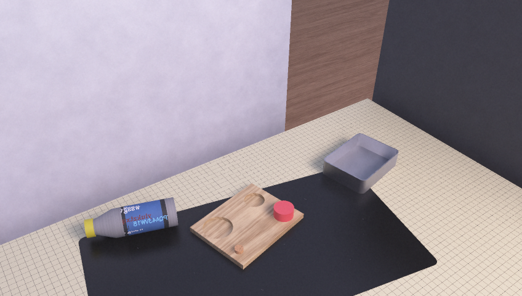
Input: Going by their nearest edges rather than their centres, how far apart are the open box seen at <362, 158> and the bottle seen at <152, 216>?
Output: 29 centimetres
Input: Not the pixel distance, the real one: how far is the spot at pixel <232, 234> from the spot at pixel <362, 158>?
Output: 33 centimetres
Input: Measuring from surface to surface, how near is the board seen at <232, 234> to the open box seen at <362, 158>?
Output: 12 centimetres
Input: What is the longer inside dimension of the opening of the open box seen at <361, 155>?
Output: 12 centimetres
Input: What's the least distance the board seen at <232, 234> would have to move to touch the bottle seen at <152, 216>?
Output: 2 centimetres
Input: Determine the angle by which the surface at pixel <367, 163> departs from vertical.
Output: 90 deg
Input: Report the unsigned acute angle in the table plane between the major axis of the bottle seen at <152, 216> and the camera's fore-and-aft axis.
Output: 72 deg
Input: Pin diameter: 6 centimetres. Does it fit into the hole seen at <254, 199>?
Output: nope
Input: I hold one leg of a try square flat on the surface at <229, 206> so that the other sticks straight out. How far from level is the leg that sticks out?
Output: 90 deg
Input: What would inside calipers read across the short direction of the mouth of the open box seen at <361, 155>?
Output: 9 centimetres
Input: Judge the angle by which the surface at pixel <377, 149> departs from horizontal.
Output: 89 deg
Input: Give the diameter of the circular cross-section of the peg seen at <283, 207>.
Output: 3 centimetres
